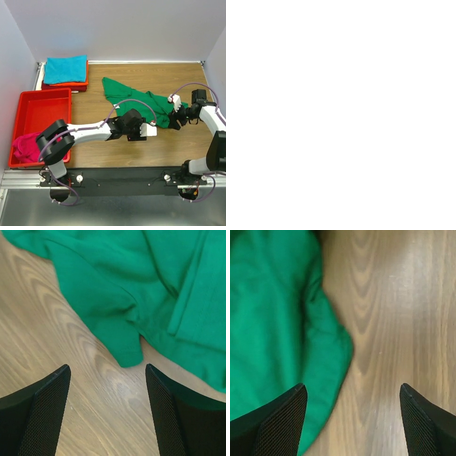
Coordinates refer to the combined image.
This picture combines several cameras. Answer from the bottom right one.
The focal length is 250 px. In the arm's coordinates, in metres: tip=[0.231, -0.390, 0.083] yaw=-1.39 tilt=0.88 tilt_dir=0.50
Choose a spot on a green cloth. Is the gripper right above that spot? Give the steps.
Green cloth: at (234, 310)
Going straight down, the gripper lands at: (381, 376)
Offset right in the picture ≈ -0.126 m
Offset up in the picture ≈ 0.057 m
Picture right, in the arm's axes = (cos(yaw), sin(yaw)) = (cos(-1.39), sin(-1.39)) = (0.180, -0.984)
Picture up, in the arm's axes = (-sin(yaw), cos(yaw)) = (0.984, 0.180)
Move = offset right × picture right + offset up × picture up = -0.126 × (0.180, -0.984) + 0.057 × (0.984, 0.180) = (0.033, 0.134) m
Target = tip + move = (0.231, -0.390) + (0.033, 0.134) = (0.264, -0.256) m
Distance to move = √(0.033² + 0.134²) = 0.138 m
Lined up (within 0.02 m)? 0.138 ≥ 0.02, so no
